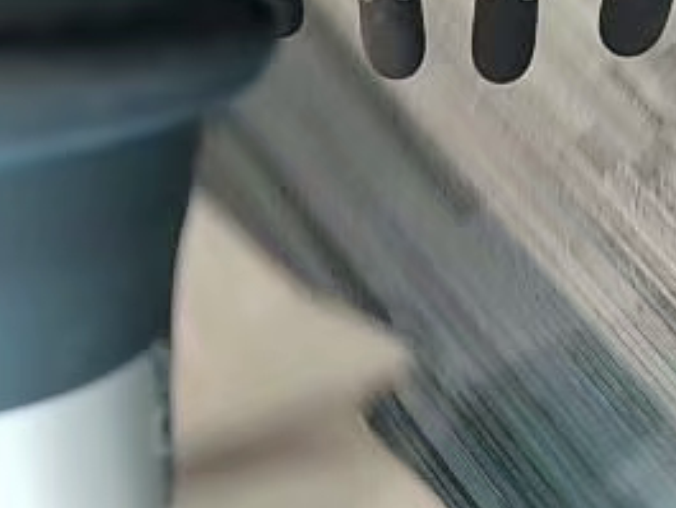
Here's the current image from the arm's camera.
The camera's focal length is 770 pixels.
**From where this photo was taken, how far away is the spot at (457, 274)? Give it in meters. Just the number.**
0.627

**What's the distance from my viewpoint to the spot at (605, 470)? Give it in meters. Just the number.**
0.569

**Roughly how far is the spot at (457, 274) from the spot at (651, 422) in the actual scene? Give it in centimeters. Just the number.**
19.1

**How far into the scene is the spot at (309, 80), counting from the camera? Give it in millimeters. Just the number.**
697

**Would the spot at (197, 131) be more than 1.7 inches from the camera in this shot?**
Yes

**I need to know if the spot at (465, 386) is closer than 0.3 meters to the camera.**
No

